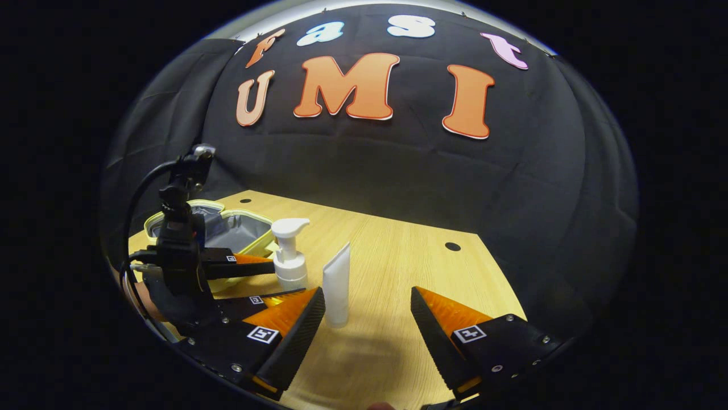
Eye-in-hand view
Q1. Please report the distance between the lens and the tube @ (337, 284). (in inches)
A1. 8.0

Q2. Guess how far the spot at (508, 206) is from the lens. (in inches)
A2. 20.9

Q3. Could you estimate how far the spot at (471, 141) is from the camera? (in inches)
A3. 18.9

